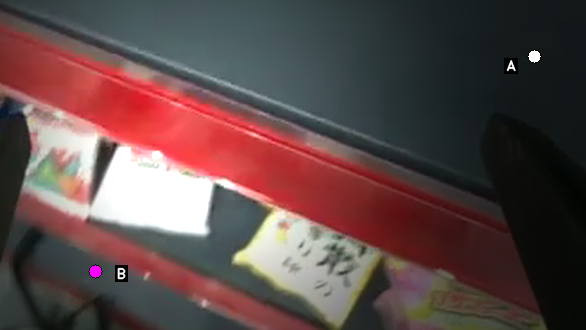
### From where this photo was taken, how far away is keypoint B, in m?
1.038

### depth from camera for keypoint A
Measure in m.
0.267

